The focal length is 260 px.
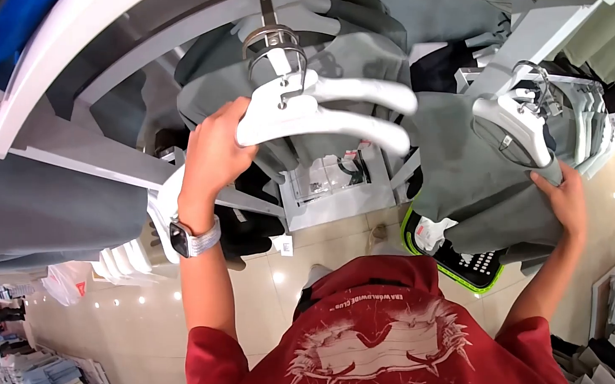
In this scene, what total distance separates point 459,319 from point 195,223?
337mm

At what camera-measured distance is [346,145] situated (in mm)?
993

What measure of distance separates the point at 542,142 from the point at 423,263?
0.351m

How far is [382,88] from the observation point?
36.3 centimetres

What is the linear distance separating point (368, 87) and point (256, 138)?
0.182 meters

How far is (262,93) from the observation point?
0.890 ft

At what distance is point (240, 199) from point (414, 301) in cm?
125.1

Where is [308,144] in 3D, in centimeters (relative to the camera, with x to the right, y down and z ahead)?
(0.2, -16.4, 87.5)

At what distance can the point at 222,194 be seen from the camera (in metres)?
1.491

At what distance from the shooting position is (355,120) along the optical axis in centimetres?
34.8

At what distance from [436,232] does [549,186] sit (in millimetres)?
979

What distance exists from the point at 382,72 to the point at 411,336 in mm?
473

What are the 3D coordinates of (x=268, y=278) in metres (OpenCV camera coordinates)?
(-0.232, 0.486, 1.401)

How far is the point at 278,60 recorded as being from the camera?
0.592 ft

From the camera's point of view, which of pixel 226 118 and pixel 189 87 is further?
pixel 189 87

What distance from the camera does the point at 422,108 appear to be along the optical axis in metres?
0.459

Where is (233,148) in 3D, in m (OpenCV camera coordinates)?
(-0.085, -0.051, 0.287)

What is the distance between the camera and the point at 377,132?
1.241 feet

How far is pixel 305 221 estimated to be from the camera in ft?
4.586
